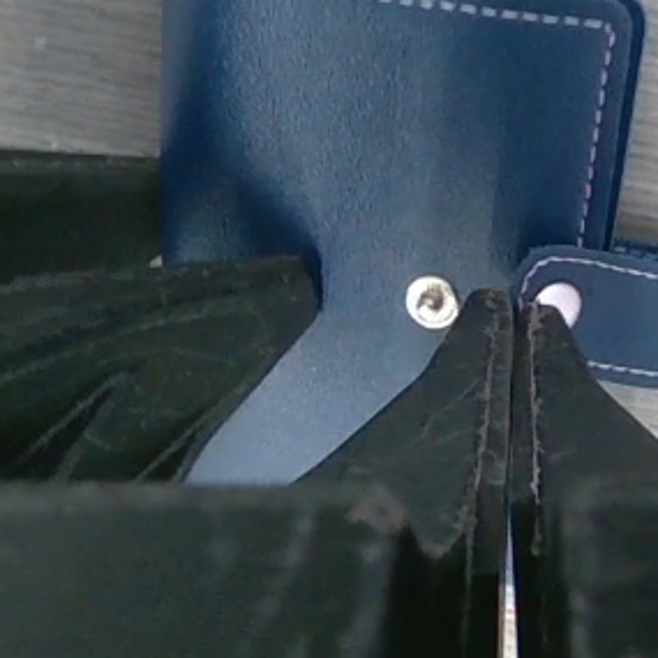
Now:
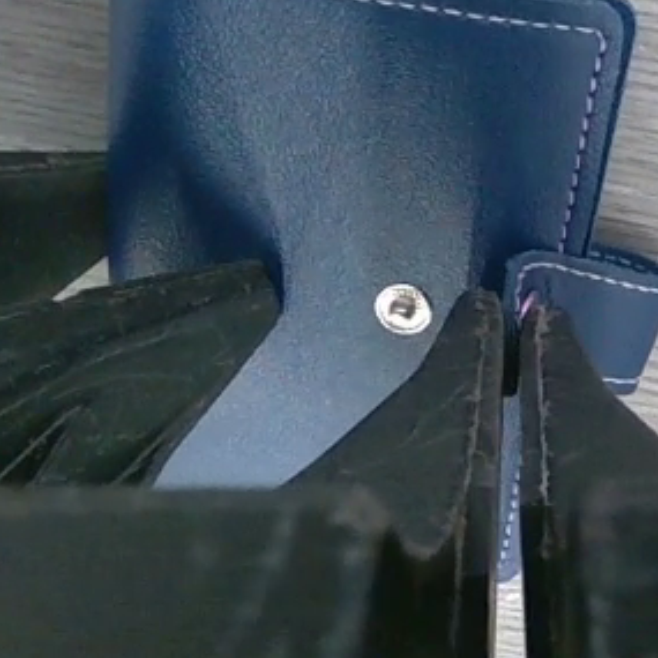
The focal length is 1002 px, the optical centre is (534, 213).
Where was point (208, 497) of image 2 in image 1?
on the gripper
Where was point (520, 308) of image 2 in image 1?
moved
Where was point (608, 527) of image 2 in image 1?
on the gripper
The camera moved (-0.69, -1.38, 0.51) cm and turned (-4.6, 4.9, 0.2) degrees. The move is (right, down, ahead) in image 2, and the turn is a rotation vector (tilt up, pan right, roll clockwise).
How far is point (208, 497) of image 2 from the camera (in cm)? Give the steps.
Match in image 1: it moves with the camera, so can't triangulate
Estimated depth: about 3.5 cm
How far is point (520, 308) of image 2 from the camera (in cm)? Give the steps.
Match in image 1: it moved, so can't triangulate
Estimated depth: about 14.7 cm
